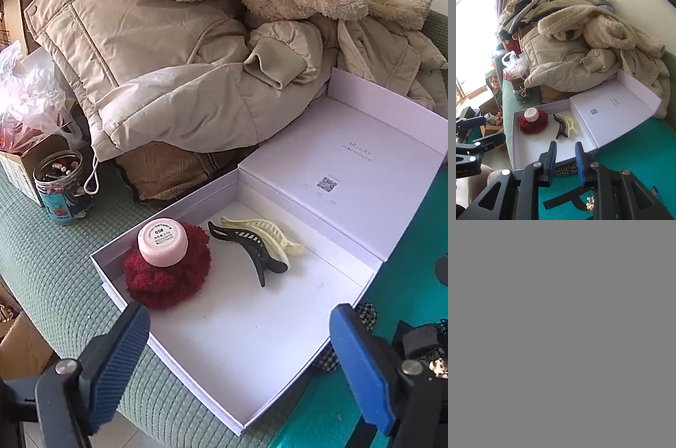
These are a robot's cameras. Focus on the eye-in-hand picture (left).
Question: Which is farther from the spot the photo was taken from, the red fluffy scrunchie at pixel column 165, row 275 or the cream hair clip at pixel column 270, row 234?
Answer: the cream hair clip

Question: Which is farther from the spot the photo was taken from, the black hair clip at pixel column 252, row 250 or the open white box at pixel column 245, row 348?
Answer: the black hair clip

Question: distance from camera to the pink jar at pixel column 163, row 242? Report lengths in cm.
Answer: 29.0 cm

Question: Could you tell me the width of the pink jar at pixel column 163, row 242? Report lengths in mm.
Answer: 50 mm

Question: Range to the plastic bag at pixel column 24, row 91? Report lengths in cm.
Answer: 31.8 cm

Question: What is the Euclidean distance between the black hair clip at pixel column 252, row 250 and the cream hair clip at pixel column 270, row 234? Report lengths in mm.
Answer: 33 mm

